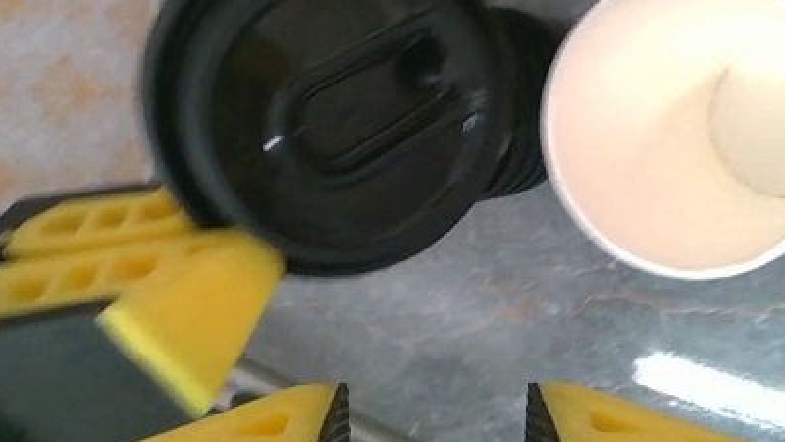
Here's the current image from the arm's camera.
### From the wrist camera view, how far is the lid at (324,87) from the fingertips? Give it in cm. Number only.
9.4

### Sideways, where's the cup at (695,118) compared to the fingertips? Give it in cm. Number only. Use signs: + is left.
-10.4

### In gripper-forward terms, how far away is the cup at (695,118) from the tips? Give it in cm. Number only.
21.0

